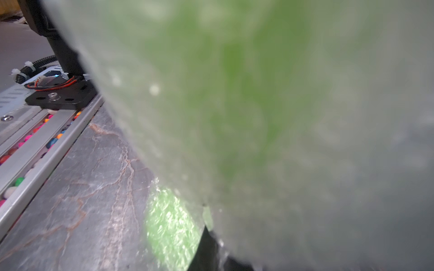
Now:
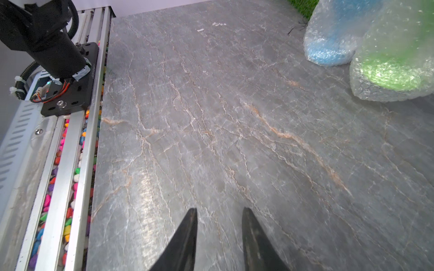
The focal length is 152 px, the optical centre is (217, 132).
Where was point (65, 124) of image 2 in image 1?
[44, 119]
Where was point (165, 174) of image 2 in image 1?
[136, 224]
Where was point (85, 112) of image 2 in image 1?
[76, 112]
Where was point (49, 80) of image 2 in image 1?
[59, 73]
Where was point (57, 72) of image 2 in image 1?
[68, 66]
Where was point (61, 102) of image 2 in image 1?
[54, 94]
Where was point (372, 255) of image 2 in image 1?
out of view
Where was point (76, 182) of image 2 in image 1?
[4, 199]
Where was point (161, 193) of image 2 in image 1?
[117, 259]
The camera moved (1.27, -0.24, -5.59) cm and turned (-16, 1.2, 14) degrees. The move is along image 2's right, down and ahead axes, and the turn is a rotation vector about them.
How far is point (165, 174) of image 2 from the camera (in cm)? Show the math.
Same point in image 1: (136, 224)
Lens distortion: small, but non-square pixels can throw off triangulation
Estimated depth ~ 19.9 cm
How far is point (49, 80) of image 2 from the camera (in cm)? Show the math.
Same point in image 1: (59, 73)
Lens distortion: small, but non-square pixels can throw off triangulation
Estimated depth ~ 29.8 cm
